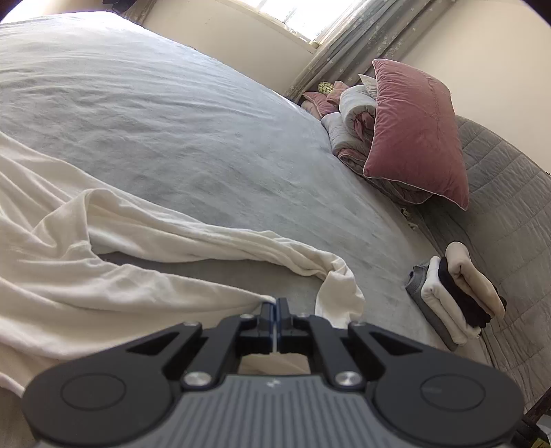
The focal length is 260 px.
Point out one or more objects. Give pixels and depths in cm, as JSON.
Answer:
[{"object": "grey-sheeted bed", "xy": [172, 121], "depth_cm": 37.4}, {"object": "long cream-white cotton garment", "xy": [103, 276], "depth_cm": 13.4}]

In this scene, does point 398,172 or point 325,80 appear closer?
point 398,172

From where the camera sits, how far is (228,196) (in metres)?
0.323

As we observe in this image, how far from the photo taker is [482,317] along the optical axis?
397mm

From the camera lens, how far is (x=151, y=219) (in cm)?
19.2

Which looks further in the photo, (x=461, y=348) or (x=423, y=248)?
(x=423, y=248)

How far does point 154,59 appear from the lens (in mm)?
574

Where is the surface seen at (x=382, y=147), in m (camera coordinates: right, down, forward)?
(0.366, -0.323, 0.770)

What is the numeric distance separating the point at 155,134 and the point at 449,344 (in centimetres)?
67.8

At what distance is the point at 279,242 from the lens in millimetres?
279

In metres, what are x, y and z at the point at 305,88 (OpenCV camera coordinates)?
(0.287, -1.372, 1.978)

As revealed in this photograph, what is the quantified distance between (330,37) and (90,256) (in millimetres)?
2536

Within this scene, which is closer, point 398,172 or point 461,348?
point 461,348

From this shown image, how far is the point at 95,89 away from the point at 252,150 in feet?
1.067

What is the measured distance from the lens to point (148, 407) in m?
0.047

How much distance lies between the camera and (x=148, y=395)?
0.166 ft

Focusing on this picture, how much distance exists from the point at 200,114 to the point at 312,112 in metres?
1.571

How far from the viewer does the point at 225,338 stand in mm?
82
